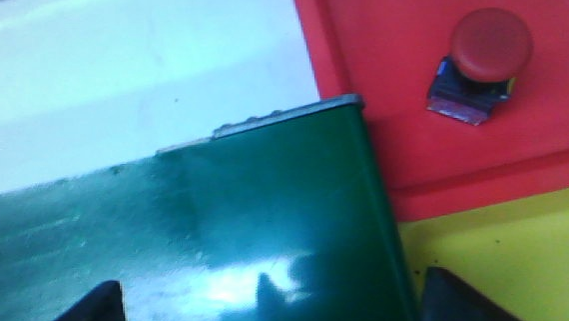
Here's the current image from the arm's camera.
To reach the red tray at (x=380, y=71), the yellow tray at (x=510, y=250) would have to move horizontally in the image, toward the left.
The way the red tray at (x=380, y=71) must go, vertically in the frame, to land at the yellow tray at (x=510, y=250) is down.
